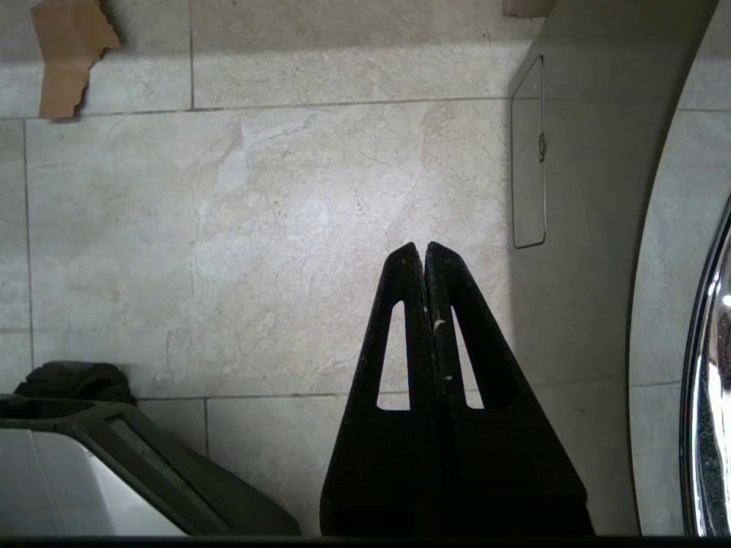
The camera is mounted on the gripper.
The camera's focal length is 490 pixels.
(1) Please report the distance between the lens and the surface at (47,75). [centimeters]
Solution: 58.2 cm.
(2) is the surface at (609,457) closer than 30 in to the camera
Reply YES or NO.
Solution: YES.
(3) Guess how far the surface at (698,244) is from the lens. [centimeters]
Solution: 19.8 cm.
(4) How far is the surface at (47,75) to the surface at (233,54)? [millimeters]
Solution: 217 mm.
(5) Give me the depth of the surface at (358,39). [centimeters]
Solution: 56.4 cm.
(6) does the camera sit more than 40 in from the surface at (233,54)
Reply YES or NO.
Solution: NO.
